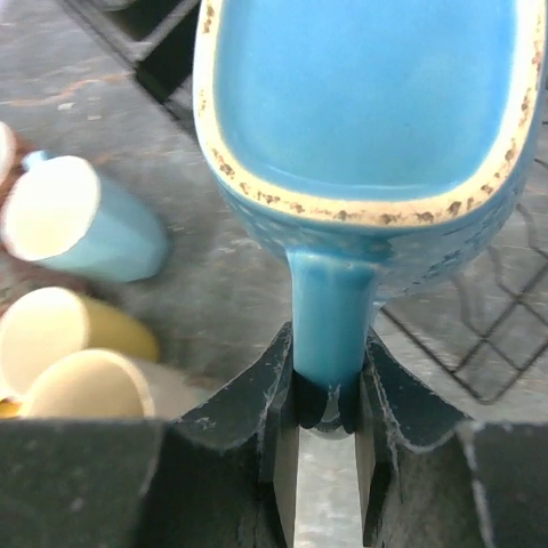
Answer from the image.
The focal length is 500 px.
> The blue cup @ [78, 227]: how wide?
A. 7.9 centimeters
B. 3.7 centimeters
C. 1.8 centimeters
A
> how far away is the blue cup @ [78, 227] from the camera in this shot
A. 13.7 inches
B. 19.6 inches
A
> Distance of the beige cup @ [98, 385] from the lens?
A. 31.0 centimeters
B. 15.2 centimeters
A
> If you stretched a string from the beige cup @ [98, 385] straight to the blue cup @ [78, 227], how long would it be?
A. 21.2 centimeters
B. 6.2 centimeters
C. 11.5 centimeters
C
